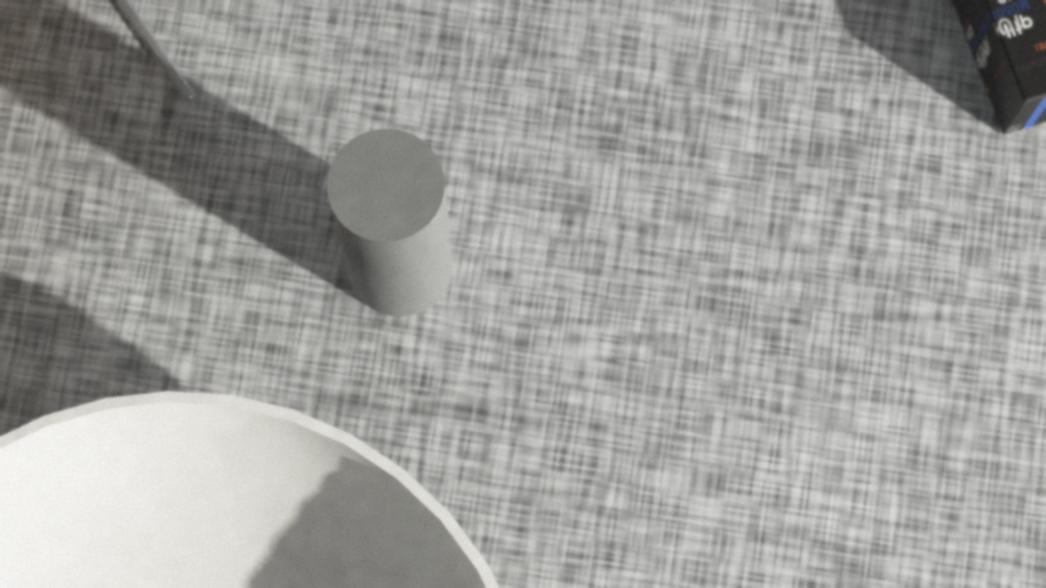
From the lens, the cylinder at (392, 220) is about 0.627 metres away.
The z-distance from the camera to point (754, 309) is 0.710 metres.
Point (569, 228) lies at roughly 0.716 metres from the camera.
